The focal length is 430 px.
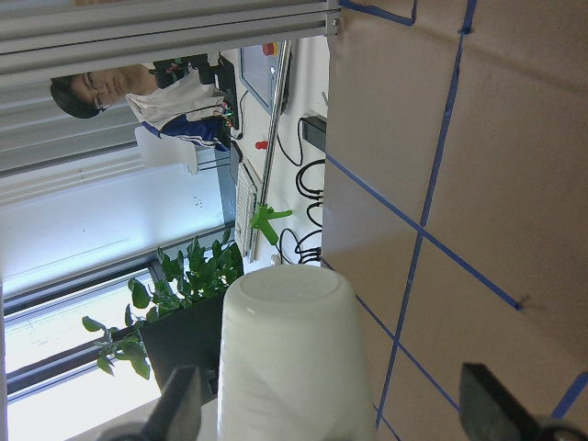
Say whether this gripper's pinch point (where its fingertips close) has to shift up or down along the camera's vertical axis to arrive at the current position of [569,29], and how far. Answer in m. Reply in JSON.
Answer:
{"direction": "up", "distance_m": 0.210}

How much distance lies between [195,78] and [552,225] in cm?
130.1

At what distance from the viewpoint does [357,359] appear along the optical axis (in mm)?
175

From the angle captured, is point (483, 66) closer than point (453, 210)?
Yes

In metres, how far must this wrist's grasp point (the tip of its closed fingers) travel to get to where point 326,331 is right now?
0.02

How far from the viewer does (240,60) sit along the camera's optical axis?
3.442ft

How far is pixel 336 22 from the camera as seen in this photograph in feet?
1.89

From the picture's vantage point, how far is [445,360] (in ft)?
2.03

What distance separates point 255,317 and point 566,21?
349 millimetres

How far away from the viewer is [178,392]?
0.13m

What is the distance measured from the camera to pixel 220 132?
1667 millimetres

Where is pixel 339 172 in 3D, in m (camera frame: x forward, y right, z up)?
(0.715, 0.073, 0.081)

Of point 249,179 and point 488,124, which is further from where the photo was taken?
point 249,179

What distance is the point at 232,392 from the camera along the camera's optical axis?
0.547 ft

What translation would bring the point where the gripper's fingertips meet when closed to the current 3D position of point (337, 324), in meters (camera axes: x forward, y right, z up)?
(0.006, 0.004, 0.017)

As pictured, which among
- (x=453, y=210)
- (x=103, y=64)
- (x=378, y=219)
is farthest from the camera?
(x=378, y=219)

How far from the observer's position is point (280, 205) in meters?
1.19

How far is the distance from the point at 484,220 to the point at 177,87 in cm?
126.3

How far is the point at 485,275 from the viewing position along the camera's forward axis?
498 mm

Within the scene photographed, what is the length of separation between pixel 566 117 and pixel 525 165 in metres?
0.06

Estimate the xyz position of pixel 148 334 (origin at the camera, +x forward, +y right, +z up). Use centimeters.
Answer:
(96.8, -33.4, -25.9)

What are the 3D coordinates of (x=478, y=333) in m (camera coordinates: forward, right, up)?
(0.540, 0.231, -0.142)

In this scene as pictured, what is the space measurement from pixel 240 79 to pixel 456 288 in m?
0.78

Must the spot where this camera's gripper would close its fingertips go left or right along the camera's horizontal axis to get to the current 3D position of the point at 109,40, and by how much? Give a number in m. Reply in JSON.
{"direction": "left", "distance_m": 0.210}

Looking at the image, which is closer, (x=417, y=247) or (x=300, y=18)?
(x=300, y=18)

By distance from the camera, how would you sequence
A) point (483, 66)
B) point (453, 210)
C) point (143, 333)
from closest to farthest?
point (483, 66), point (453, 210), point (143, 333)

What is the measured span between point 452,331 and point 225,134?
4.284ft
